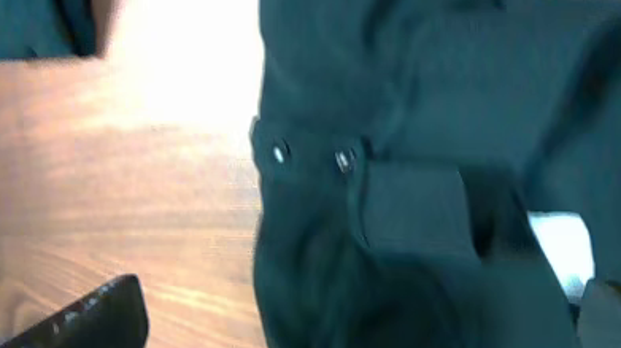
lateral correction for the garment at <477, 104> = right
the garment at <477, 104> depth along approach from the jaw tips = 11.3 centimetres
